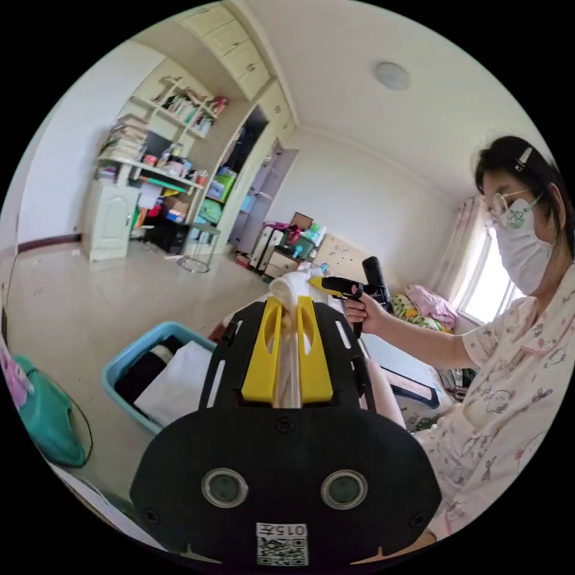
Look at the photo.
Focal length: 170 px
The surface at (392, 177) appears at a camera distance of 2.8 meters.
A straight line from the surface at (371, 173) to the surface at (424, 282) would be 2.7 meters long.
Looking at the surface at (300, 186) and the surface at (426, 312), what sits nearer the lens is the surface at (426, 312).
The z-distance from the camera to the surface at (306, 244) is 3.2 meters.
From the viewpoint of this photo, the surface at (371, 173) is 2.9 meters away.
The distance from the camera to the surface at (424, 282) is 3.2 meters.
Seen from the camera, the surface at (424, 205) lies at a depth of 2.8 meters.
